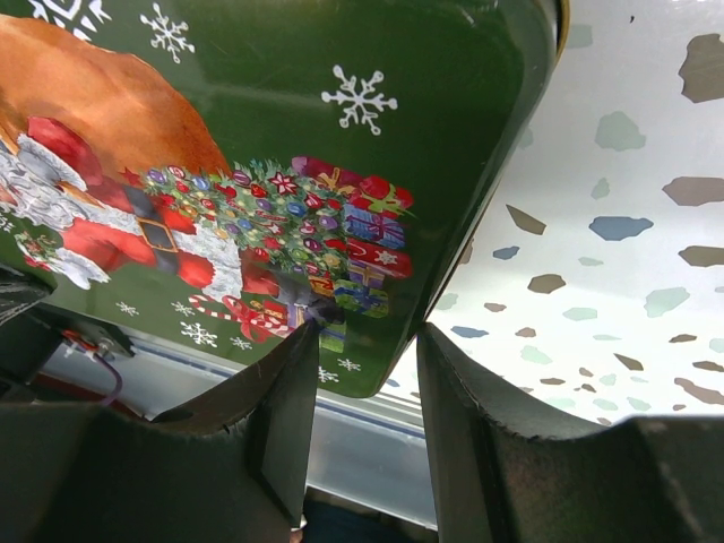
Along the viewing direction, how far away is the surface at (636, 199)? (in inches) 5.5 inches
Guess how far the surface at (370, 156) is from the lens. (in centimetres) 8.2 centimetres
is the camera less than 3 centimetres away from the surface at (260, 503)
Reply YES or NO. NO
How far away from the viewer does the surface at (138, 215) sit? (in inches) 4.7 inches
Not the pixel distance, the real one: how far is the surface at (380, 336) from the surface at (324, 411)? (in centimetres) 30.8 centimetres
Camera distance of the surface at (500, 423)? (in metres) 0.066 metres
